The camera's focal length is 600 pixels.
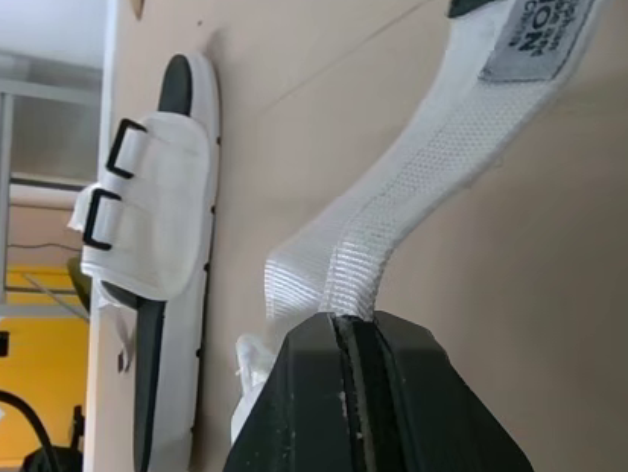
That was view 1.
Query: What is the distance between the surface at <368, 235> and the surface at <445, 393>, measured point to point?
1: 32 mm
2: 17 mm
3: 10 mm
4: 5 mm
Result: 1
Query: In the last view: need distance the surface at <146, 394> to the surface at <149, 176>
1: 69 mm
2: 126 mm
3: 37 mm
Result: 2
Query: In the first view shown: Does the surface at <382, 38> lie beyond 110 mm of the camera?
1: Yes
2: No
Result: 1
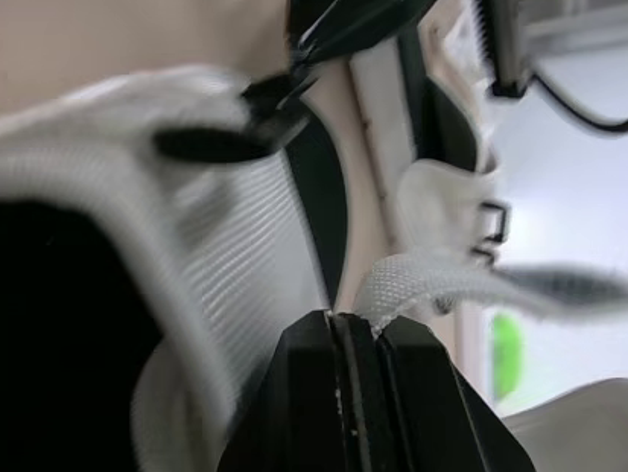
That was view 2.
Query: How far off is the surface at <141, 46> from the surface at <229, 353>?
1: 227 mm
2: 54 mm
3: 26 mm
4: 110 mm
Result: 4
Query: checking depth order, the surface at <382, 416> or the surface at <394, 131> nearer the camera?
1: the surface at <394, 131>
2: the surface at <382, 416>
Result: 2
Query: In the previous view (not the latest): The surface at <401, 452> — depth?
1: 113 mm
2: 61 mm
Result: 2
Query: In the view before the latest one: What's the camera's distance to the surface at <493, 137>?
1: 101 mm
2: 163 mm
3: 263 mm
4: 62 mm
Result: 1
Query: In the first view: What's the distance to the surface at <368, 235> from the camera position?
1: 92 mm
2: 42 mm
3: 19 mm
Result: 1
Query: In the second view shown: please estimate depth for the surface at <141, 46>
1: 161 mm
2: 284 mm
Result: 1
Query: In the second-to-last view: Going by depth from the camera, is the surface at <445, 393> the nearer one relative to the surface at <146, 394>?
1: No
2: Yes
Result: 2
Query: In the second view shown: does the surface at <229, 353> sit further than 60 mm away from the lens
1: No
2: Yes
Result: 2
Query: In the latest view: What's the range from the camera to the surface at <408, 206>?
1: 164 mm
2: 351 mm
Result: 2
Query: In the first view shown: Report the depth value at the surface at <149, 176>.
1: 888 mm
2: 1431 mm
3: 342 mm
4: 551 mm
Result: 3
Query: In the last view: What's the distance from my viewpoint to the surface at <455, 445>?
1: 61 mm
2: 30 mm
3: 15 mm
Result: 1
